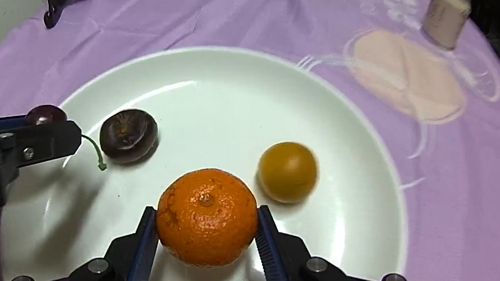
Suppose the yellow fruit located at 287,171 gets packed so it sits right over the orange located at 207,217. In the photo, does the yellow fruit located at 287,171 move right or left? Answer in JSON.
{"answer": "left"}
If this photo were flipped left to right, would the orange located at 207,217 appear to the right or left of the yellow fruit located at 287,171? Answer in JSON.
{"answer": "right"}
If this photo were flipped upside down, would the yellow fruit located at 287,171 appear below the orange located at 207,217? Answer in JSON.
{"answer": "yes"}
